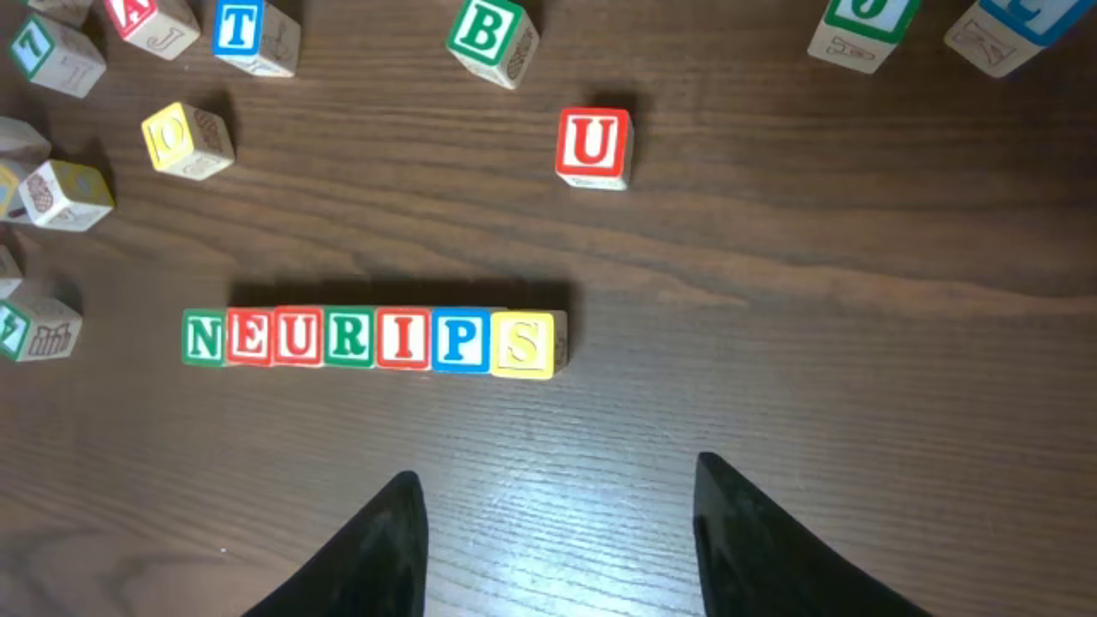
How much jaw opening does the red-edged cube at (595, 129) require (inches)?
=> approx. 1.3 inches
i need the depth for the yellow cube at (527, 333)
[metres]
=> approx. 0.255 metres
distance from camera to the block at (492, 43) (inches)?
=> approx. 10.1 inches
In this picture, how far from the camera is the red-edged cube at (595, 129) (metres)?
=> approx. 0.245 metres
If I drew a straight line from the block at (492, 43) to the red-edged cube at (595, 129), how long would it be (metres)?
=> approx. 0.065 metres
